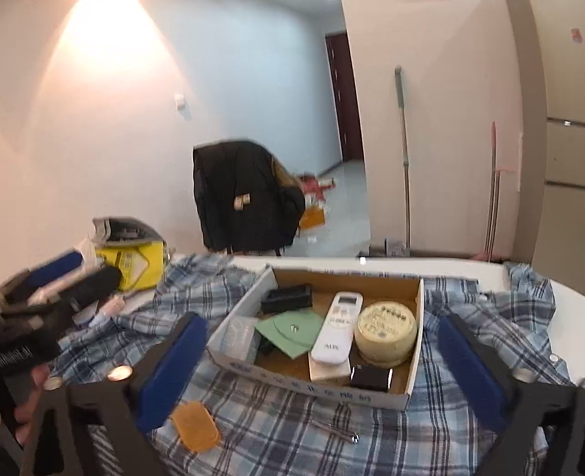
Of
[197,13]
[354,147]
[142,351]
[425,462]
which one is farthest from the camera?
[354,147]

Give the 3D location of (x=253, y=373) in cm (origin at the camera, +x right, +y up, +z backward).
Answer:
(-4.8, -15.6, -29.6)

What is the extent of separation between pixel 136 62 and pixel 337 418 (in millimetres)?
2145

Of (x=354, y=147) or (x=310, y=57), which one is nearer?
(x=310, y=57)

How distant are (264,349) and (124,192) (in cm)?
168.6

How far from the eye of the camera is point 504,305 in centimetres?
29.2

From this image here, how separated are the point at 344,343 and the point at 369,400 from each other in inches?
2.94

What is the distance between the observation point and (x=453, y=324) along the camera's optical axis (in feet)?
0.295

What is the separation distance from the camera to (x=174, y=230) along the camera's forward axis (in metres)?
1.959

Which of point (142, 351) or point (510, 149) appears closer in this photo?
point (142, 351)

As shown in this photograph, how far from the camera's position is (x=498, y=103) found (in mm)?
1025

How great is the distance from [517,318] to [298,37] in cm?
390.9

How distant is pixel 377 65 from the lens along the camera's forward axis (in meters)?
1.294

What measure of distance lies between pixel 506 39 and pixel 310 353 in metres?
1.645

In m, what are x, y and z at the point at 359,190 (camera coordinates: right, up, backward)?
(0.781, 0.557, -3.157)

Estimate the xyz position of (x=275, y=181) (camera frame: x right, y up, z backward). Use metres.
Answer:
(-0.099, 0.313, -1.526)

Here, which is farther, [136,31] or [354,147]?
[354,147]

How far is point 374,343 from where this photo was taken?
0.890 ft

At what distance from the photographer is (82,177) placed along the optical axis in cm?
129.2

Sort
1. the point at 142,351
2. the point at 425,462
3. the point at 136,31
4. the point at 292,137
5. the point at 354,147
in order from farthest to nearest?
the point at 354,147 → the point at 292,137 → the point at 136,31 → the point at 142,351 → the point at 425,462

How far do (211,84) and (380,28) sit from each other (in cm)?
147.4

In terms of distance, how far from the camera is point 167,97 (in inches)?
67.83

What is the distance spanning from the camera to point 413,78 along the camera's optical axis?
1226 mm
